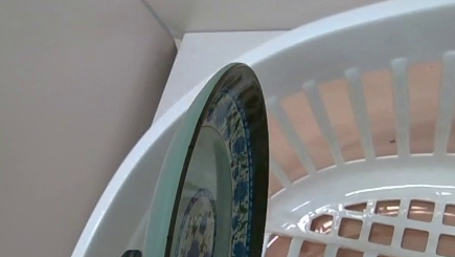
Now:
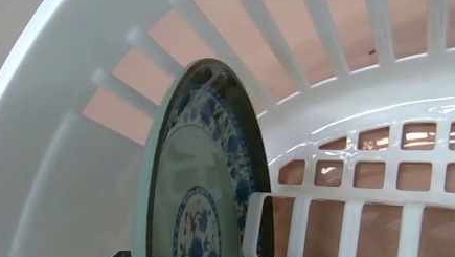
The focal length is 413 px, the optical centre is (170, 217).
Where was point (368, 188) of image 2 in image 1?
[380, 243]
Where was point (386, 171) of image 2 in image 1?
[394, 233]
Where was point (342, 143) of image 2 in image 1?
[363, 206]
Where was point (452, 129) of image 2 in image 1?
[445, 209]
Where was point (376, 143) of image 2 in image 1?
[388, 210]
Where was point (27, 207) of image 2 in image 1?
[141, 226]
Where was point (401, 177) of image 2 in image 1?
[405, 239]
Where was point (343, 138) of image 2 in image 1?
[364, 203]
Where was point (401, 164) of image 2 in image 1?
[406, 229]
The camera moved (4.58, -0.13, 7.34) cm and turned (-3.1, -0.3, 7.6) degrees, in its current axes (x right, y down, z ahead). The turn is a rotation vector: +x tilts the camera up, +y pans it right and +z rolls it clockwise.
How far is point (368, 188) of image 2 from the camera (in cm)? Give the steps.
In image 1: (380, 243)
Lens distortion: small
Corrected for the turn = (380, 243) rotated by (3.1, 0.3, -7.6) degrees = (383, 193)
Disparity in x = 383 - 368 = 15 px
Pixels from centre = 383 - 170 = 213 px
Depth = (focal length · move right - pixels from centre · move ahead) / disparity = (413 · 4.58 - 213 · 7.34) / 15 = (1891.54 - 1563.42) / 15 = 328.12 / 15 = 21.9 cm
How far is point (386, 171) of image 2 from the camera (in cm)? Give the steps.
In image 1: (394, 233)
Lens distortion: small
Corrected for the turn = (394, 233) rotated by (3.1, 0.3, -7.6) degrees = (396, 181)
Disparity in x = 396 - 386 = 10 px
Pixels from centre = 396 - 170 = 226 px
Depth = (focal length · move right - pixels from centre · move ahead) / disparity = (413 · 4.58 - 226 · 7.34) / 10 = (1891.54 - 1658.84) / 10 = 232.7 / 10 = 23.3 cm
